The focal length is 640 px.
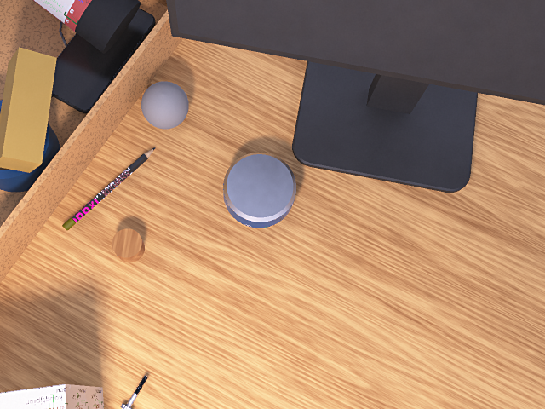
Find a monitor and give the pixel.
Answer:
(409, 60)

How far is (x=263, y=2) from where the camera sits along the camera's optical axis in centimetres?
61.3

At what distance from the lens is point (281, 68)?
2.684 feet

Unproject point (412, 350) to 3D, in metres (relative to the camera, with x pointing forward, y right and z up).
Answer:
(0.726, 0.158, -0.165)

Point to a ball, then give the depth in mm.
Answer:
(164,105), 734 mm

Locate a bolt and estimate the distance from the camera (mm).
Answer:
[134,394], 681 mm

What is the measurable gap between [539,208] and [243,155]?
365mm

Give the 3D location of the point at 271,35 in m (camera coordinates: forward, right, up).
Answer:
(0.666, -0.001, 0.176)

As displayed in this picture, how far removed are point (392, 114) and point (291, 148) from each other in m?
0.13

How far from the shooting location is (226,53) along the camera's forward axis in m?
0.82

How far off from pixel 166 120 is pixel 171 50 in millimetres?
117

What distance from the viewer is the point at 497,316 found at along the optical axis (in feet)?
2.44

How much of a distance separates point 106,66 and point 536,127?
546 mm

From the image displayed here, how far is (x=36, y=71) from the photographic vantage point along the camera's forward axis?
667 millimetres

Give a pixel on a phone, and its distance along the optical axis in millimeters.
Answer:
(95, 66), 785 millimeters

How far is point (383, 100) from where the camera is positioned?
78.0 centimetres

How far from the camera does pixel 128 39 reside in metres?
0.80

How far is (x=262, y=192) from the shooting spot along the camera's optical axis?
731 millimetres
